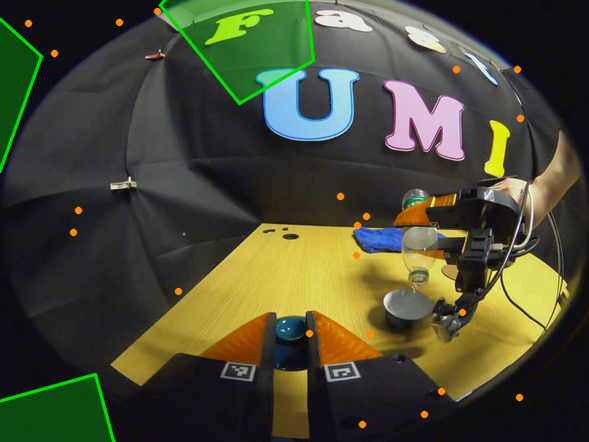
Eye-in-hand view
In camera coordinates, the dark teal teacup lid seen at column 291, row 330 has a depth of 0.112m.
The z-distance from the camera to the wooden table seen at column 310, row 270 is 0.433m.
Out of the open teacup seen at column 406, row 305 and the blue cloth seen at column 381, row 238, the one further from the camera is the blue cloth.
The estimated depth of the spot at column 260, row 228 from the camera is 0.740m.
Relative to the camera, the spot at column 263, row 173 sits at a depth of 0.647m.
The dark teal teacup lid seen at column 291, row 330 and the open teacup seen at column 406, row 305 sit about 0.218m from each other.
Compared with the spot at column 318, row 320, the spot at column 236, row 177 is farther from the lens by 0.537m.
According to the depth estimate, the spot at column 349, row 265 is 0.451m from the camera.
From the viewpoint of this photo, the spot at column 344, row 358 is 0.072m away.
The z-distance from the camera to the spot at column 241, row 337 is 0.094m.
